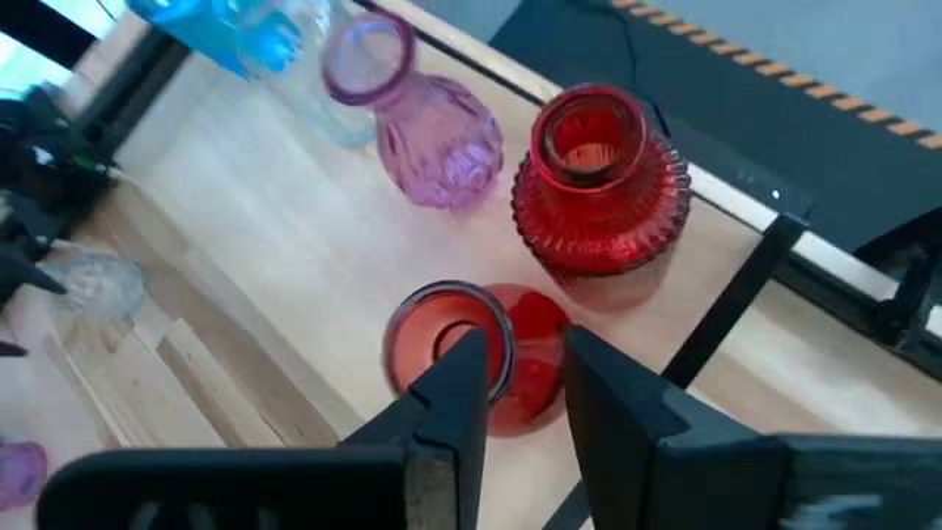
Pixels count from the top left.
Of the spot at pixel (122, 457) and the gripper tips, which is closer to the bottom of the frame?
the spot at pixel (122, 457)
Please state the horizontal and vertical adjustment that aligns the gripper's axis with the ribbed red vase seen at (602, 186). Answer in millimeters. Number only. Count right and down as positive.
(21, -32)
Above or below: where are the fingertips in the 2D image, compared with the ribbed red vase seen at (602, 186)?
below
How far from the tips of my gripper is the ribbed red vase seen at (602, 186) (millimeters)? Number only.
45
